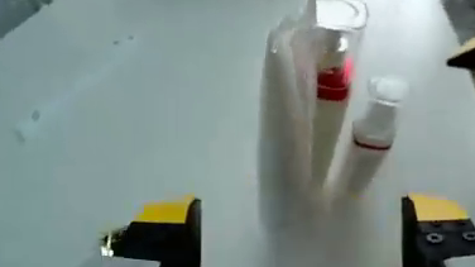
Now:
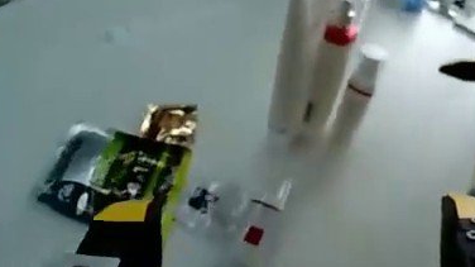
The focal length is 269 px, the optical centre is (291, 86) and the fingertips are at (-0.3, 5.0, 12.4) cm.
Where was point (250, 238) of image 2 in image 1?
out of view
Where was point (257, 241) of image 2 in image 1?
out of view
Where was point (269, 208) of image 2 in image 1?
out of view
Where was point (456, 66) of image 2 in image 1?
[467, 54]
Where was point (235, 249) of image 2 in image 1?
out of view
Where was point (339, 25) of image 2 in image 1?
[329, 70]
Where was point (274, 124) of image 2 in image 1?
[271, 222]
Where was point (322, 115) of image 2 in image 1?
[322, 174]
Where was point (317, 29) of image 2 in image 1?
[306, 88]
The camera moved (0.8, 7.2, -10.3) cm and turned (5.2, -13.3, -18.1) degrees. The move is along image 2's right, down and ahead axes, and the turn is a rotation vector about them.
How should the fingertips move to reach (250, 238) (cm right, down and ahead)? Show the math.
In image 1: out of view, so can't triangulate
Estimated depth ≈ 17.3 cm
Right of the camera ≈ -3.0 cm
Down from the camera ≈ 11.2 cm
From the fingertips = (right, down, depth) − fingertips = (-3.0, 11.2, 17.3) − (-0.3, 5.0, 12.4) = (-2.7, 6.2, 4.9) cm
Would closing now pinch that exact spot? no
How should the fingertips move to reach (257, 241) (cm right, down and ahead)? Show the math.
In image 1: out of view, so can't triangulate
Estimated depth ≈ 17.3 cm
Right of the camera ≈ -2.5 cm
Down from the camera ≈ 11.4 cm
From the fingertips = (right, down, depth) − fingertips = (-2.5, 11.4, 17.3) − (-0.3, 5.0, 12.4) = (-2.2, 6.4, 4.9) cm
Would closing now pinch that exact spot? no
